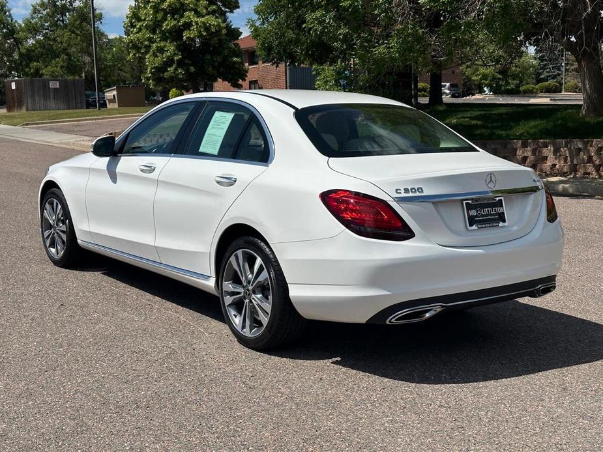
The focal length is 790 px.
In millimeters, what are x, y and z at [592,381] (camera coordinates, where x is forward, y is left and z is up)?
(4438, -1642, -876)

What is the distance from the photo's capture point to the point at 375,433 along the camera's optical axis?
376 centimetres

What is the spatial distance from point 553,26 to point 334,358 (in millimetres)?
12092

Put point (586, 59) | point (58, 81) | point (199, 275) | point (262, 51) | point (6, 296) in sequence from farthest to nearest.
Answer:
1. point (58, 81)
2. point (262, 51)
3. point (586, 59)
4. point (6, 296)
5. point (199, 275)

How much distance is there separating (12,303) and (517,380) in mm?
3882

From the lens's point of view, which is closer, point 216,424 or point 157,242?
point 216,424

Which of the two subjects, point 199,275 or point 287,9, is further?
point 287,9

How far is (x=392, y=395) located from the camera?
4254 mm

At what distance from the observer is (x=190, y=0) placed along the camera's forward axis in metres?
46.6

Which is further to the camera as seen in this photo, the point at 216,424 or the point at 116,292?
the point at 116,292

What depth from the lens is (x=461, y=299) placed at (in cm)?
446

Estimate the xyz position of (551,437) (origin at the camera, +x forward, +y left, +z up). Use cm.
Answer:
(369, -117, -99)

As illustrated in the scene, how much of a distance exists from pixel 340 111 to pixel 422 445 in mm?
2451

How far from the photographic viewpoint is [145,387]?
14.3ft

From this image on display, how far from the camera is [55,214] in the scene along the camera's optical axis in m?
7.24

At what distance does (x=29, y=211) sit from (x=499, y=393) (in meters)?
8.34

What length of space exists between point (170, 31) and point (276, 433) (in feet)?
151

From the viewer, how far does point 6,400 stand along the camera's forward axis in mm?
4188

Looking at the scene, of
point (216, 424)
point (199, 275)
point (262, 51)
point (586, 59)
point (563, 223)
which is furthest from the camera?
point (262, 51)

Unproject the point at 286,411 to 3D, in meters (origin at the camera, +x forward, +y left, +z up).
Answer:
(4.03, 0.08, -0.95)

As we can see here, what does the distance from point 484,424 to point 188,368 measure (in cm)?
177

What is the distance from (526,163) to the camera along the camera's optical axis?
49.4 feet

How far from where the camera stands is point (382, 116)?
5.41 metres
